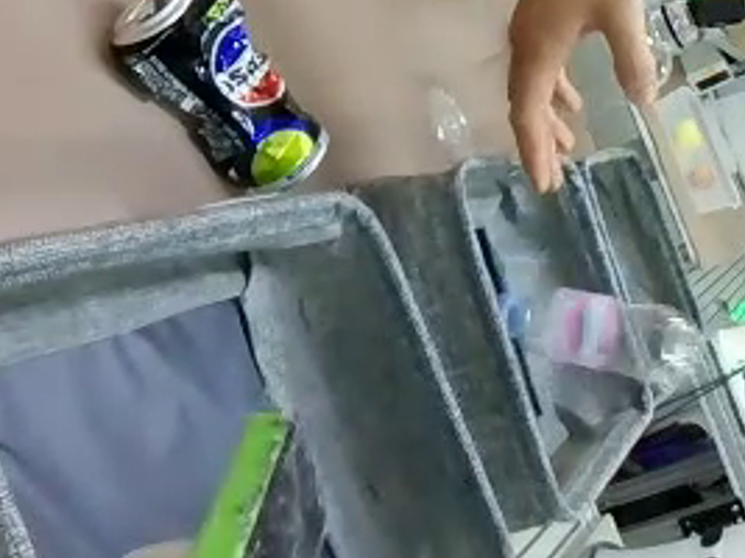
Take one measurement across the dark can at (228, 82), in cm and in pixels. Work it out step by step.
Actual span ≈ 6.0 cm
Opposite edges: (177, 117), (270, 55)
Apparent span = √((270 - 177)² + (117 - 55)²) = 112 px
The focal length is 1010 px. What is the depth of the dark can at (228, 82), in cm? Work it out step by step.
Depth = focal length × actual span / apparent span = 1010 × 6.0 / 112 = 54.1 cm
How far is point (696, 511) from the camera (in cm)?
227.5
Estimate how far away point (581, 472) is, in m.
0.618
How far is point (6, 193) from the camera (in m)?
0.413
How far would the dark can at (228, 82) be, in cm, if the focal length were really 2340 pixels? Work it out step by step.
Depth = focal length × actual span / apparent span = 2340 × 6.0 / 112 = 125.4 cm
